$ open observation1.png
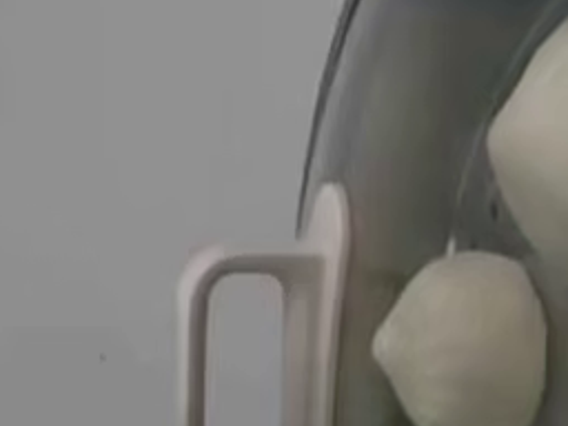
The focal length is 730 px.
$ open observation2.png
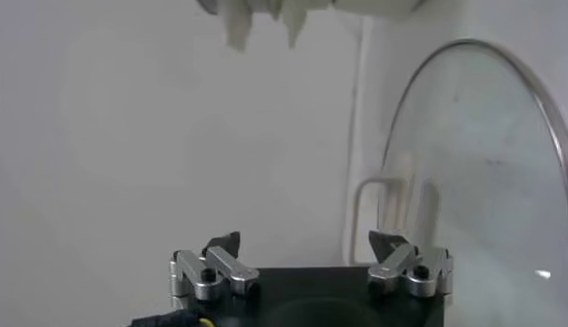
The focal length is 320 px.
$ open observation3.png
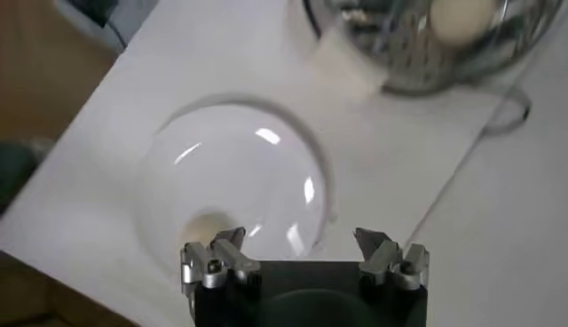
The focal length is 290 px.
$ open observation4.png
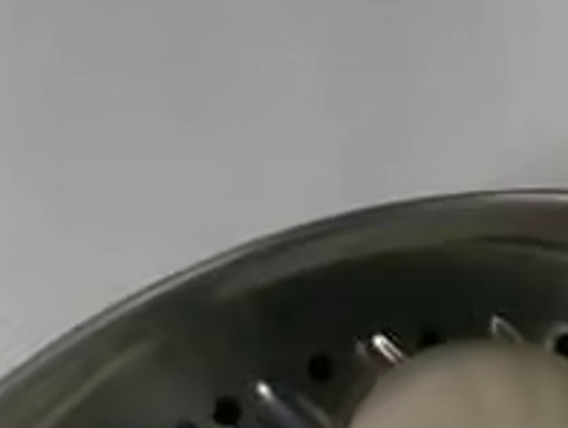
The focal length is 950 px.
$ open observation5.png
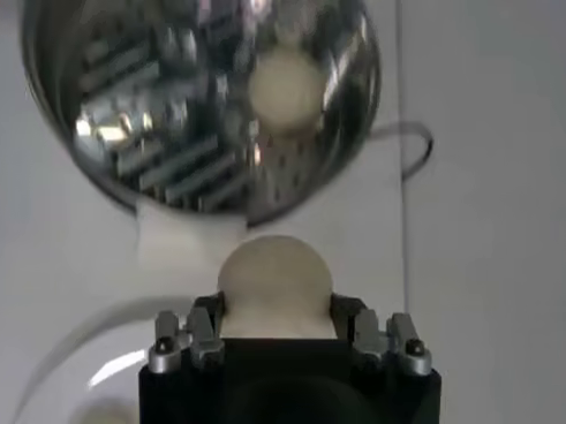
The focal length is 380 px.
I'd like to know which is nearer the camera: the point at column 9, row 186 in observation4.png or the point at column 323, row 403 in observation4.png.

the point at column 323, row 403 in observation4.png

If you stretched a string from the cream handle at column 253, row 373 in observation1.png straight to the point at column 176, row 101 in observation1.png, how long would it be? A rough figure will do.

20 centimetres

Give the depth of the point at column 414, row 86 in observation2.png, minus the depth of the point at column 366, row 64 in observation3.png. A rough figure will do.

-11 centimetres

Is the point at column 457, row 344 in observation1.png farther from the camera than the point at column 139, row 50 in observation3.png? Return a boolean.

false

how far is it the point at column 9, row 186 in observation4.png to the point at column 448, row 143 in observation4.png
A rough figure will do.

17 centimetres

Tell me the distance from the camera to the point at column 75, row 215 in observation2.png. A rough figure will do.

70 centimetres

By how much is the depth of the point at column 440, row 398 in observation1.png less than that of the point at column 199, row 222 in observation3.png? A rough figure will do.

20 centimetres

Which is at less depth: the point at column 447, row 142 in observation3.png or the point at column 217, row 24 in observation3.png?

the point at column 217, row 24 in observation3.png

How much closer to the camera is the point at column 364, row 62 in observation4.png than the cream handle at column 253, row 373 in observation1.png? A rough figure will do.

14 centimetres

